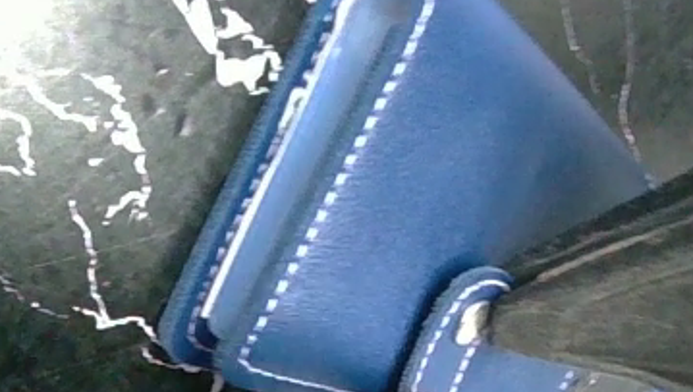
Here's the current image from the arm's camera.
Between point 435,140 and point 29,143, the one that lies farther from the camera is point 435,140.
As the crow flies, point 29,143 to point 259,211 is 35mm.
Going straight from point 452,194 to point 435,140 covers 11mm.
Of point 605,132 and point 16,280, the more remote from the camera is point 605,132.
